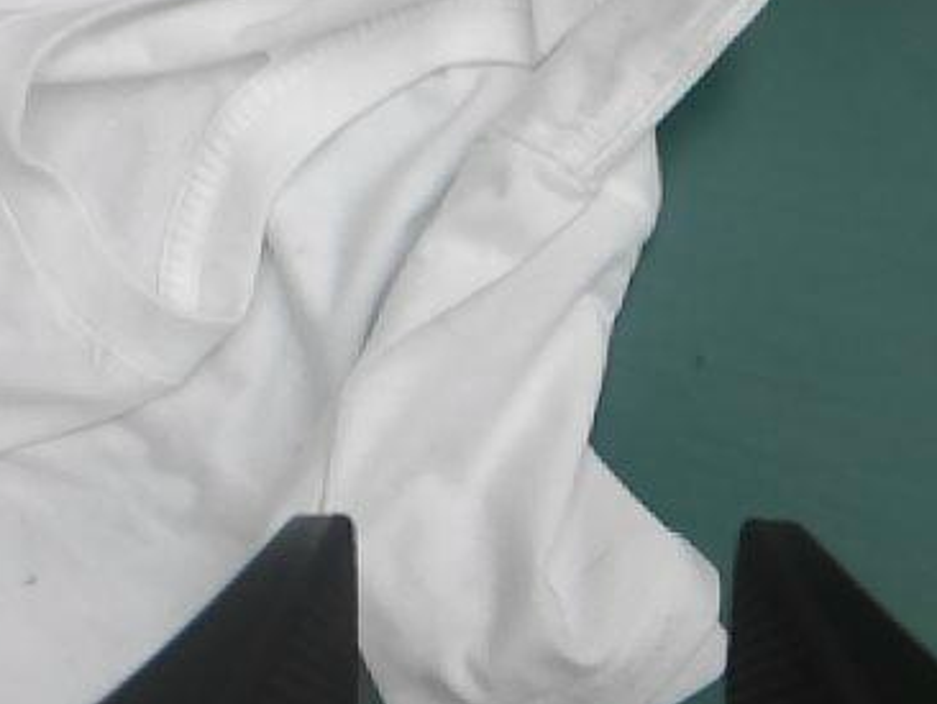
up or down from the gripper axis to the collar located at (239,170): Down
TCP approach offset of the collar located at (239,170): 23.6 cm
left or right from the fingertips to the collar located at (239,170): Left
